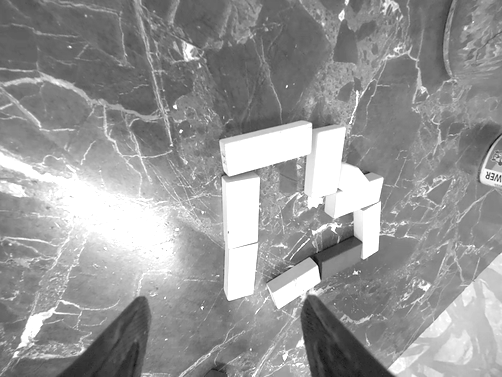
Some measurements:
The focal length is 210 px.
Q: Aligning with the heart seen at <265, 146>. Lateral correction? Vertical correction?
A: The horizontal and vertical correction to target the heart seen at <265, 146> is 1.2 inches right and 1.6 inches up.
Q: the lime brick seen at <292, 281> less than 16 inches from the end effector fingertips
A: Yes
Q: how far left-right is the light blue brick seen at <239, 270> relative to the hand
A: Centering the tool tip on the light blue brick seen at <239, 270> calls for a sideways translation of 0.5 inches right.
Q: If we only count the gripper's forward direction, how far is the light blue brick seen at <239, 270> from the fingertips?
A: In the gripper's forward direction, the gap from the tips to the light blue brick seen at <239, 270> measures 3.4 inches.
